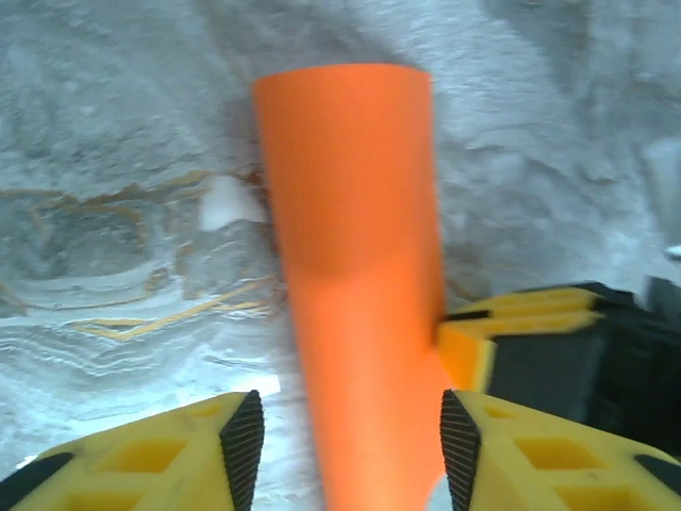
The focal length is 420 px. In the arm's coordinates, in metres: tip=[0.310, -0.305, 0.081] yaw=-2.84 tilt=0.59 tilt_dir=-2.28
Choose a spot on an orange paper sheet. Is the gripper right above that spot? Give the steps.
Orange paper sheet: pixel (346, 130)
Where the gripper would land: (258, 327)
Offset right in the image ≈ 0.021 m
Offset up in the image ≈ 0.067 m
Image right, in the arm's axes = (cos(yaw), sin(yaw)) = (cos(-2.84), sin(-2.84)) = (-0.955, -0.297)
Image up, in the arm's axes = (-sin(yaw), cos(yaw)) = (0.297, -0.955)
Move = offset right · image right + offset up · image up = 0.021 · (-0.955, -0.297) + 0.067 · (0.297, -0.955) = (0.000, -0.070) m
New position = tip + move = (0.310, -0.305) + (0.000, -0.070) = (0.310, -0.375) m
Distance to move = √(0.000² + (-0.070)²) = 0.070 m
Lined up (within 0.02 m)? 0.070 ≥ 0.02, so no
